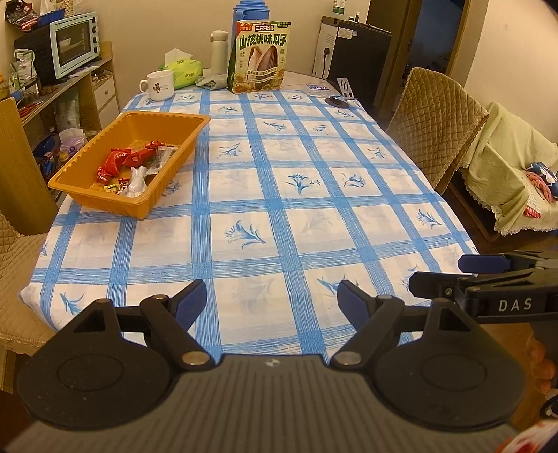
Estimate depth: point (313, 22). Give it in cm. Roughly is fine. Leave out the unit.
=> 114
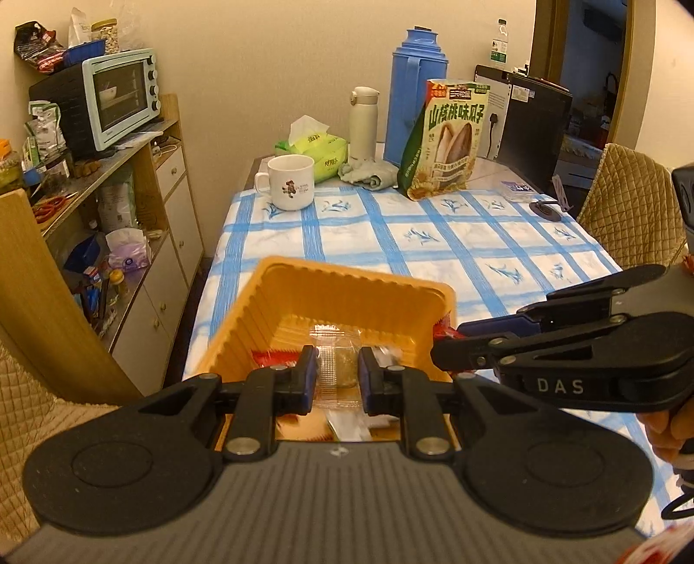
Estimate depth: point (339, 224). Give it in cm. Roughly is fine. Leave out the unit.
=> 54
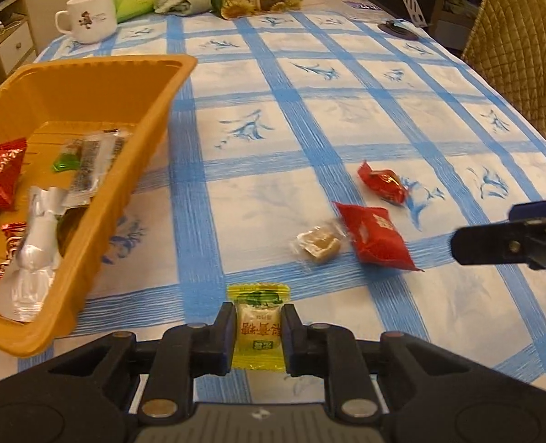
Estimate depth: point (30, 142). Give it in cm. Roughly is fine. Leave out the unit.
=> 29
